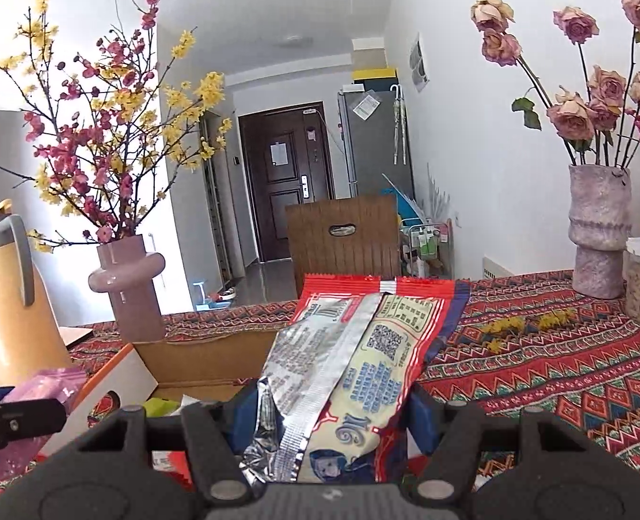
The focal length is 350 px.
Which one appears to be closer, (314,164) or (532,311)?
(532,311)

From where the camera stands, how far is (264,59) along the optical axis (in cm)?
386.9

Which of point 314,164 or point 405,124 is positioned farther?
point 314,164

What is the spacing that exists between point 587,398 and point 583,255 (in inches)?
14.24

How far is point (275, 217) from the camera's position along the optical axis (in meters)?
4.915

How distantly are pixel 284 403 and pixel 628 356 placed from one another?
1.461 feet

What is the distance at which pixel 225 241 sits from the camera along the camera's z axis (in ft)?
12.443

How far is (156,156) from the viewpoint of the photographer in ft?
1.813

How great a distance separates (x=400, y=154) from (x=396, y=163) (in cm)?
8.9

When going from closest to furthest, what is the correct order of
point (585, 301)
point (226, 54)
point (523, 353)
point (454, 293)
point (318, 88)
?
point (454, 293) < point (523, 353) < point (585, 301) < point (226, 54) < point (318, 88)

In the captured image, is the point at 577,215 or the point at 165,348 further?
the point at 577,215

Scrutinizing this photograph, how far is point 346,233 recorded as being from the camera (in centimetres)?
122.9

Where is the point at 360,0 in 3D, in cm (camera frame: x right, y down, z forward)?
(31.8, -230.4, 247.4)

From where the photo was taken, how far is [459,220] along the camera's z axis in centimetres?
181.5

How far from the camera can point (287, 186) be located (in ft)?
15.877

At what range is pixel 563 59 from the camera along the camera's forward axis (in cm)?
63.9

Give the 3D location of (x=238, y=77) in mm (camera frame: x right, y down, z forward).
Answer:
(-1080, -2443, 4147)

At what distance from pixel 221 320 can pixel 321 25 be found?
349.0cm

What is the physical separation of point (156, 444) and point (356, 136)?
3126 mm

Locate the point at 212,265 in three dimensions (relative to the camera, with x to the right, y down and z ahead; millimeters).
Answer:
(-1073, 39, 3433)

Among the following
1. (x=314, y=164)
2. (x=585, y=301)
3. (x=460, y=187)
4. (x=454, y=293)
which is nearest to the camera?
(x=454, y=293)

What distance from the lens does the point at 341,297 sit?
16.5 cm

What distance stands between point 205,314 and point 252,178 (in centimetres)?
434.6
